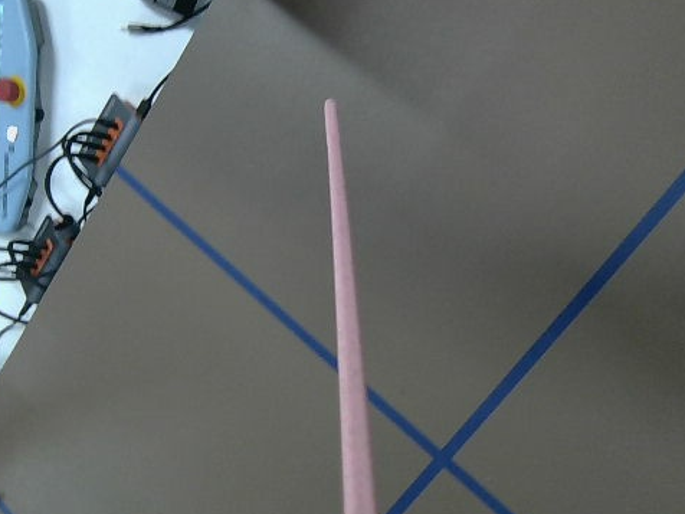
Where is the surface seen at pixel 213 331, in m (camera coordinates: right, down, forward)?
(-0.119, 0.069, 0.611)

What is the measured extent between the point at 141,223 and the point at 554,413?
1.307ft

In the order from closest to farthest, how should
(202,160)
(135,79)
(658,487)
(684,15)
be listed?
1. (684,15)
2. (658,487)
3. (202,160)
4. (135,79)

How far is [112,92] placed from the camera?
753mm

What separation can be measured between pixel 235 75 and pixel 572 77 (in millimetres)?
278

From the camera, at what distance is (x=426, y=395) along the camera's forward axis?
1.792 ft

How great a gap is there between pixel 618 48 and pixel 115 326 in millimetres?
501

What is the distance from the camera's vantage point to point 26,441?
0.703m

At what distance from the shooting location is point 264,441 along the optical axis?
1.980 feet

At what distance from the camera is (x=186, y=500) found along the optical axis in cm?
63.8

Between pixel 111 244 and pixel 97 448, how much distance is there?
210mm

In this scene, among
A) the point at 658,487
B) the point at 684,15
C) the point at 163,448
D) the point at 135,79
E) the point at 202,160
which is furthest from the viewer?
the point at 135,79

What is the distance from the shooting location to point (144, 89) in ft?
2.421

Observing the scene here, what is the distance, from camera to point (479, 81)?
50.9 cm

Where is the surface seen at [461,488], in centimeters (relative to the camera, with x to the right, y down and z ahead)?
(9.4, 18.5, 54.5)

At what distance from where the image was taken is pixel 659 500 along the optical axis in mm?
496

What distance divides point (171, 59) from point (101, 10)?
0.377 ft

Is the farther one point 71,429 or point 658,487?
point 71,429

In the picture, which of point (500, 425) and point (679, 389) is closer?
point (679, 389)

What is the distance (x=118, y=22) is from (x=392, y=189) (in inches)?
16.44

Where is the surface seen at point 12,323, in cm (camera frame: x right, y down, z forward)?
(-42.3, 8.5, 83.3)

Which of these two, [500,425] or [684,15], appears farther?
[500,425]

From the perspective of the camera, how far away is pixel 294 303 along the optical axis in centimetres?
57.9
